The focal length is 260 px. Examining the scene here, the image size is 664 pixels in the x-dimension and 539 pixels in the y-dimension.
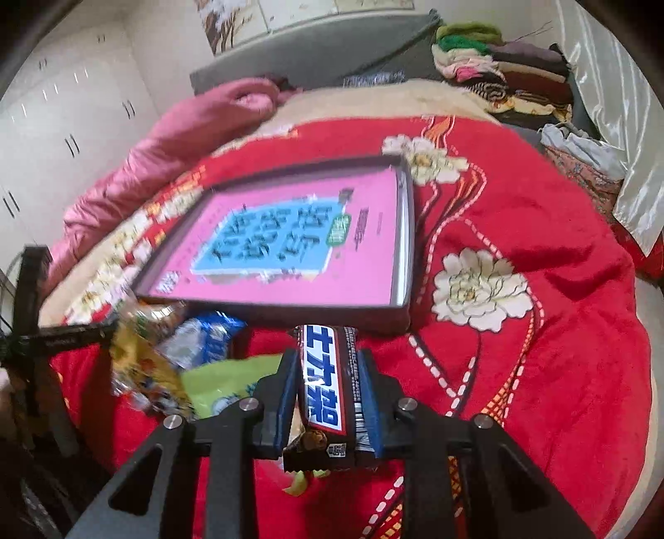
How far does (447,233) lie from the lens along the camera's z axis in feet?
0.652

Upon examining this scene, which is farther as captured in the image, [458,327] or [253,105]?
[253,105]

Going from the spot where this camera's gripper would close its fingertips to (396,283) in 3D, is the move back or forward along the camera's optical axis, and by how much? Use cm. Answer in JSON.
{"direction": "forward", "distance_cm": 5.8}

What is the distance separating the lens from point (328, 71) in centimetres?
139.3

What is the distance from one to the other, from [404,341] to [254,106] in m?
1.114

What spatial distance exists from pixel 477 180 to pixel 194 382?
0.331m

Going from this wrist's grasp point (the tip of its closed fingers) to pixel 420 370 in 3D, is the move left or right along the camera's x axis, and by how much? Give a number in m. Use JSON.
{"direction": "right", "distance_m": 0.052}

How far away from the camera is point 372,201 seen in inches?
10.32

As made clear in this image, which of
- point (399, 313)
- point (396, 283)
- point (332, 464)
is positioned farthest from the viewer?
point (396, 283)

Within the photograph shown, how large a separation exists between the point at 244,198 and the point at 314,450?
0.350 m

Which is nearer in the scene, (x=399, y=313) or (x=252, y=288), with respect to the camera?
(x=399, y=313)

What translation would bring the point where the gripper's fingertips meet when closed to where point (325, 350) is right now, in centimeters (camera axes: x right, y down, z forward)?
(-0.3, -0.8, -1.1)

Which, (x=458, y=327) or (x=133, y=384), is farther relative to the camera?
(x=458, y=327)

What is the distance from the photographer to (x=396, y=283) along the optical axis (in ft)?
0.611

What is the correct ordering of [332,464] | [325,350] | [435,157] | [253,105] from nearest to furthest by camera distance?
1. [332,464]
2. [325,350]
3. [435,157]
4. [253,105]

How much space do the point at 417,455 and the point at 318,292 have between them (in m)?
0.157

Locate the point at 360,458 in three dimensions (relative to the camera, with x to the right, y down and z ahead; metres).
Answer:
(0.012, 0.067, 0.085)

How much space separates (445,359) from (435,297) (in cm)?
6.2

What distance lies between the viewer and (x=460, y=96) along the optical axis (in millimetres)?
686

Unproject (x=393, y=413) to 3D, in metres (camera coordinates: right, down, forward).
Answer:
(0.021, 0.041, 0.075)

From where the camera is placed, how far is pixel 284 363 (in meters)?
0.100

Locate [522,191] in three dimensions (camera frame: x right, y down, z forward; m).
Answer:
(0.213, -0.109, 0.205)

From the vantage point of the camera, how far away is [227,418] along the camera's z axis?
6.8 cm

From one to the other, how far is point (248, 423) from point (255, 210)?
29.7cm

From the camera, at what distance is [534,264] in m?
0.167

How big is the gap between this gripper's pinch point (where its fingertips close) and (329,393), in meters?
0.030

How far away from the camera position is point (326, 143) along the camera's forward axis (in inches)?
17.34
